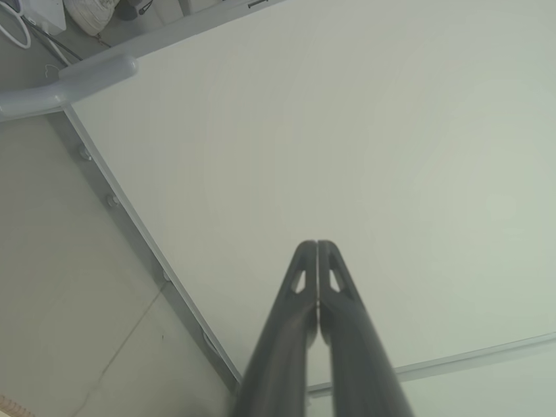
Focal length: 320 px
the surface at column 220, row 304 → the surface at column 469, row 227 length - 660 mm
more distant of the surface at column 220, row 304 / the surface at column 395, row 142 - the surface at column 220, row 304
lens-to-surface at column 328, row 193 distance - 704 mm
the surface at column 432, row 54 range from camera - 565 mm
closer: the surface at column 469, row 227 or the surface at column 225, row 331 - the surface at column 469, row 227
depth at the surface at column 153, row 293 - 874 mm
the surface at column 395, row 142 / the surface at column 153, row 293 distance - 707 mm
distance from the surface at column 432, row 54 to the surface at column 225, row 331 - 841 mm
